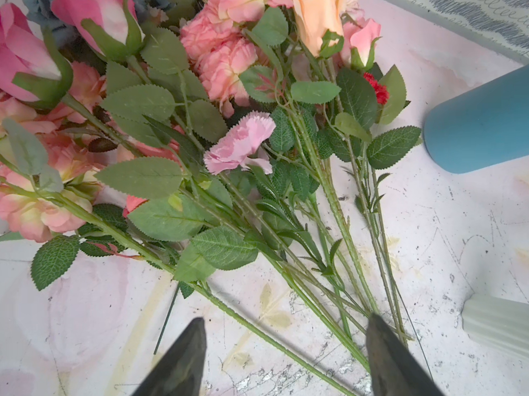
(1) Splitting the image down the middle and listing items per half, on which half's list, right or left, does the pale pink bloom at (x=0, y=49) not appear?
Solution: Right.
(2) Is there more horizontal room between the pale pink bloom and the right edge of the photo than between it and the left edge?
Solution: Yes.
